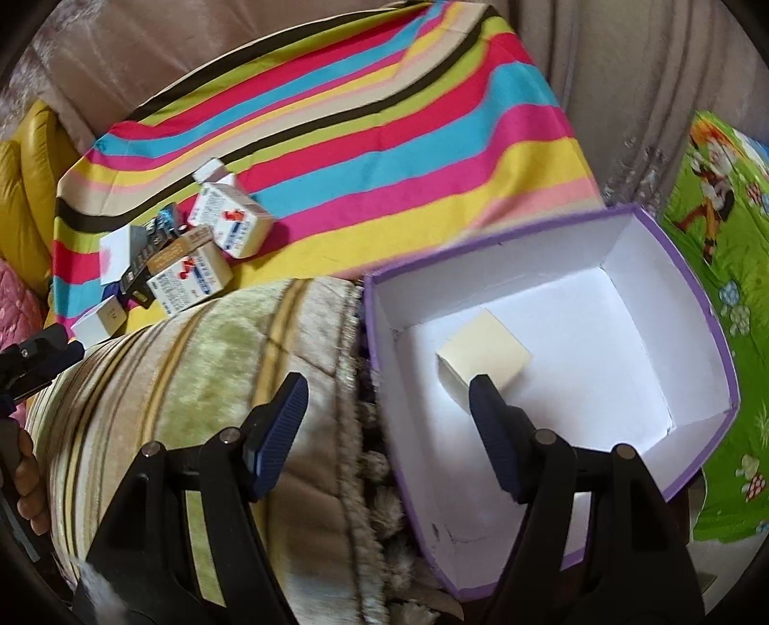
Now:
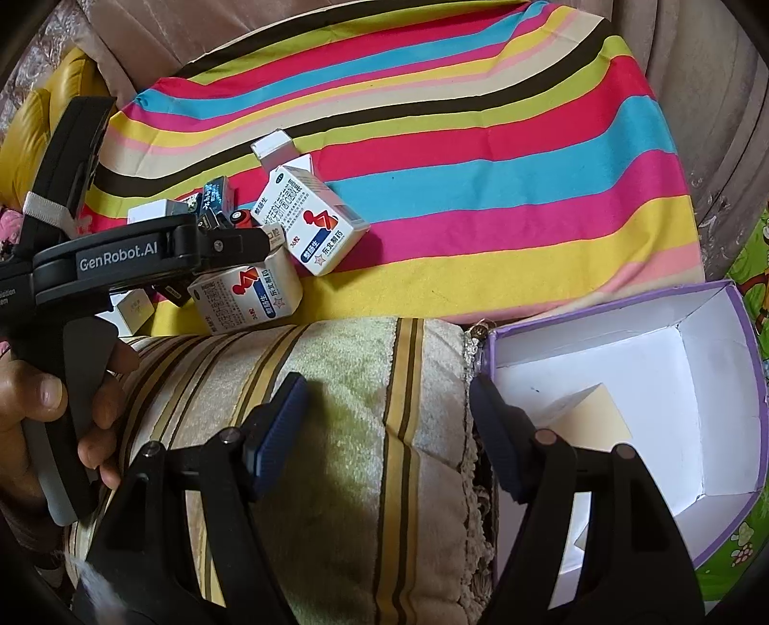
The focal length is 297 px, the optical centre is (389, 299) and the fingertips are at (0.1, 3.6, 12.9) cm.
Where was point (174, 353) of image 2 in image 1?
[127, 345]
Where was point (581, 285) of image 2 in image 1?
[453, 230]
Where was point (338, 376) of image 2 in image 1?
[240, 312]
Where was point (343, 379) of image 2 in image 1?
[243, 312]
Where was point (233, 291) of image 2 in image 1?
[180, 277]
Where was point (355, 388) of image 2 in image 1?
[250, 316]
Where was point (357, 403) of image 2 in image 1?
[248, 324]
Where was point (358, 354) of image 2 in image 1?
[256, 297]
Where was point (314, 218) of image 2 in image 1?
[229, 215]
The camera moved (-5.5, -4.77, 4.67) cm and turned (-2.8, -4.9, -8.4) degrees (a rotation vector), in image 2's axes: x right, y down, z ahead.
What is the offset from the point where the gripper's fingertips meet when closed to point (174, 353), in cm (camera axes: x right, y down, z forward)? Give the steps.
Same point in image 1: (127, 345)
Lens distortion: too large to triangulate
Depth ≈ 15.6 cm
Right of the camera ≈ -14.2 cm
Down from the camera ≈ 3.5 cm
From the fingertips = (right, down, depth) − fingertips = (-14.2, 3.5, 15.6) − (0.1, 3.6, 12.9) = (-14.3, -0.1, 2.7) cm
Between the fingers? no
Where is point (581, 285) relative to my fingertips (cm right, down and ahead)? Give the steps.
Same point in image 1: (453, 230)
Lens distortion: too large to triangulate
Depth ≈ 17.8 cm
Right of the camera ≈ 13.6 cm
Down from the camera ≈ -1.0 cm
From the fingertips = (right, down, depth) − fingertips = (13.6, -1.0, 17.8) − (0.1, 3.6, 12.9) = (13.5, -4.6, 4.9) cm
Between the fingers? no
